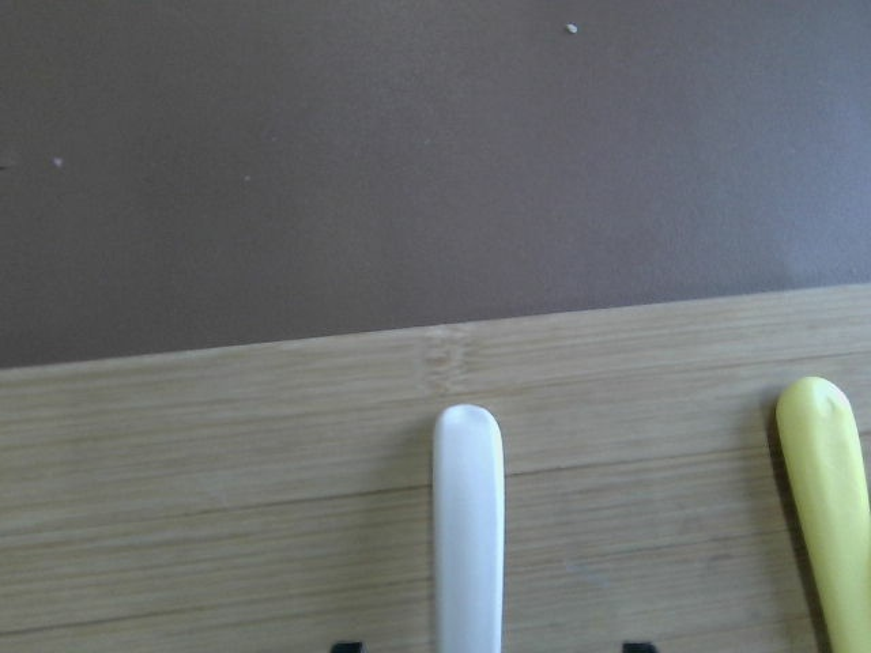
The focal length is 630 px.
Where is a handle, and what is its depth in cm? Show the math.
Pixel: (467, 448)
Edges: (434, 529), (502, 529)
Size in pixels = 502 - 434 = 68 px
Actual size ≈ 1.6 cm
Depth = focal length · actual size / size in pixels = 630 · 1.6 / 68 = 14.8 cm
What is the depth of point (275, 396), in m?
0.163
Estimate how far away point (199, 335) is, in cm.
18.1
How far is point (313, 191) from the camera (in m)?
0.192
